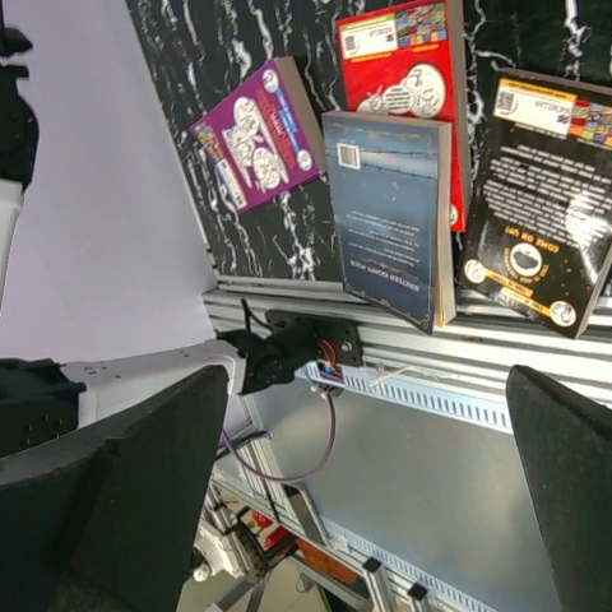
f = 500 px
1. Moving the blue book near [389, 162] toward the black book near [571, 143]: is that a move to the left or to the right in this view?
right
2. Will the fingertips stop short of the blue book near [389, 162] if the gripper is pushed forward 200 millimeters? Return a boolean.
true
